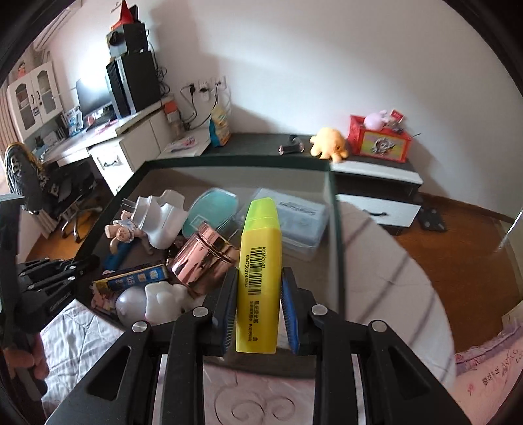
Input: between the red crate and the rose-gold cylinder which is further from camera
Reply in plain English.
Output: When the red crate and the rose-gold cylinder are compared by camera distance, the farther is the red crate.
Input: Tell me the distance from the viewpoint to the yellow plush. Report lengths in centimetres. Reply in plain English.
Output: The yellow plush appears at a camera distance of 85.0 cm.
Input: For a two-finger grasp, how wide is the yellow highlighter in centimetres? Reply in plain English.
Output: The width across the yellow highlighter works out to 2.3 cm.
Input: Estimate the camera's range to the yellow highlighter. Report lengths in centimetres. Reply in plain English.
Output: The camera sees the yellow highlighter at a depth of 11.2 cm.
